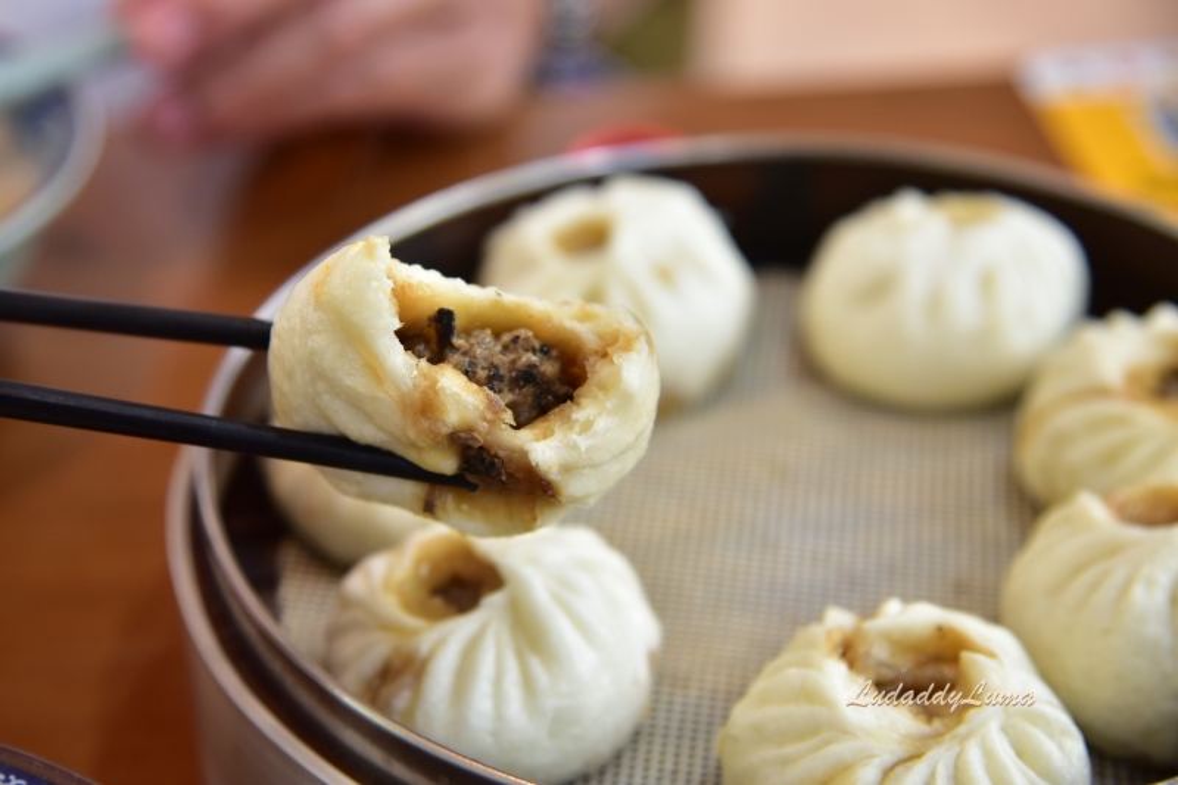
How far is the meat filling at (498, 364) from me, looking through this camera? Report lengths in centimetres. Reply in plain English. The camera is 24.5 centimetres from the meat filling at (498, 364).
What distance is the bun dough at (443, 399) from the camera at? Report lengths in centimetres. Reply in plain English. It's 23.4 centimetres away.
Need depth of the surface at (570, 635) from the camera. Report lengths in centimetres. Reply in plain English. Its depth is about 28.7 centimetres.
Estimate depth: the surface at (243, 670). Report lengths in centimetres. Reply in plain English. Roughly 28.2 centimetres.
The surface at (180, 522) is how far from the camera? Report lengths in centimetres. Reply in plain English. Around 31.2 centimetres.
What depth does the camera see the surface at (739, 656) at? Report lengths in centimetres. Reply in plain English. About 31.4 centimetres.
